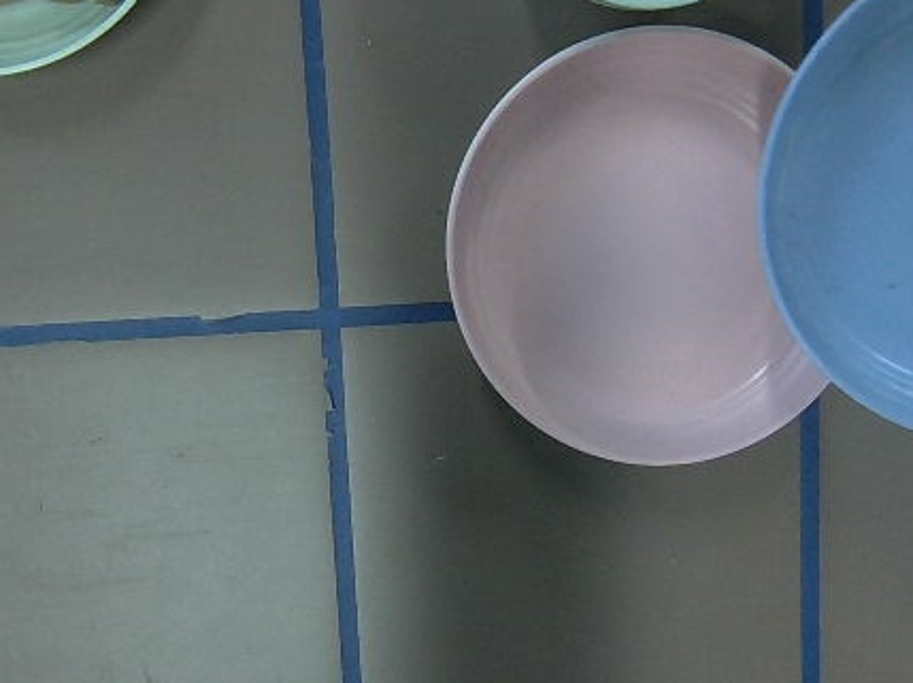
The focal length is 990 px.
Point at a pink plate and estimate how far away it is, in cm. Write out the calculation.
Pixel: (607, 275)
Endpoints: (604, 36), (652, 463)
Size in pixels = √((652 − 604)² + (463 − 36)²) = 430 px
Physical size ≈ 20.2 cm
Distance from the camera = focal length × physical size / size in pixels = 990 × 20.2 / 430 = 46.5 cm
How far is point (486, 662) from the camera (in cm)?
51.6
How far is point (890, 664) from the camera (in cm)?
52.0
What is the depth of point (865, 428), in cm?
50.4
